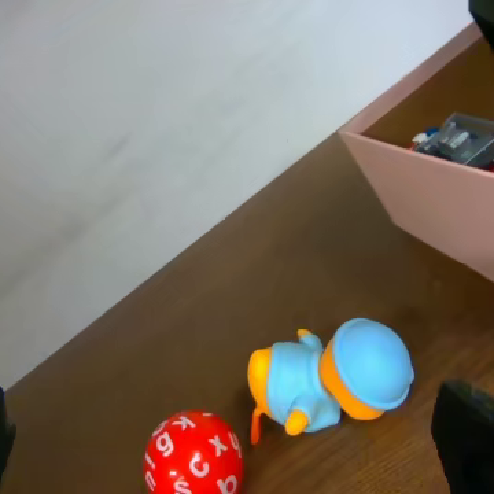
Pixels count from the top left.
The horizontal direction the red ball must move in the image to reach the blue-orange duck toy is right.
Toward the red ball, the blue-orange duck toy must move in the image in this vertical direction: down.
